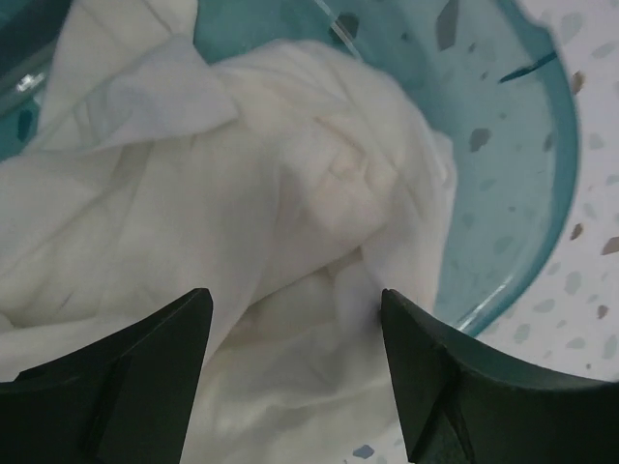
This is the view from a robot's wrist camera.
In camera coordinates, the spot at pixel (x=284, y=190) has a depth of 18.7 centimetres.
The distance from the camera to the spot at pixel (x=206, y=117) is 17.8 centimetres.
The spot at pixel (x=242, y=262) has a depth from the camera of 19.2 centimetres.
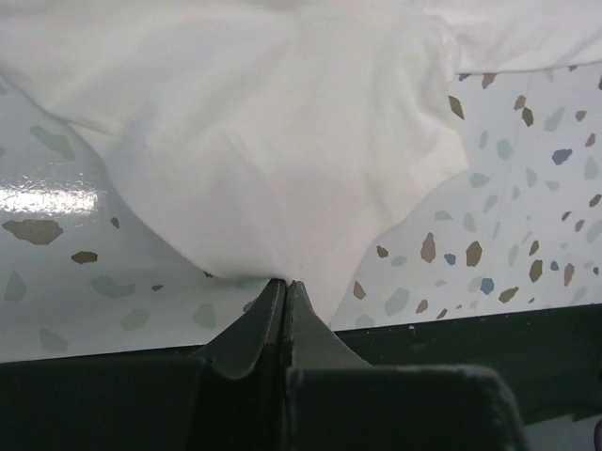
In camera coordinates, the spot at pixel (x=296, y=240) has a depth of 20.2 centimetres.
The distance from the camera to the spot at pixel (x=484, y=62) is 21.7 centimetres.
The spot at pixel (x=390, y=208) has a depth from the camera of 21.8 centimetres.
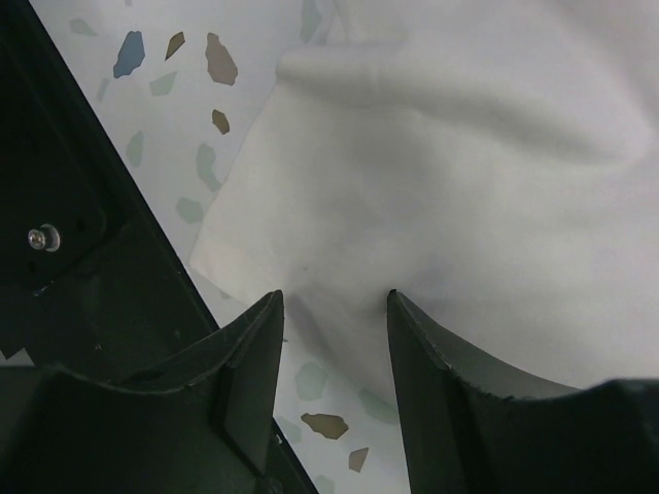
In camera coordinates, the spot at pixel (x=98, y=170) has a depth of 17.9 centimetres.
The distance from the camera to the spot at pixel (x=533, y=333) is 13.9 centimetres.
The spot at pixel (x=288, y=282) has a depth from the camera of 16.5 centimetres.
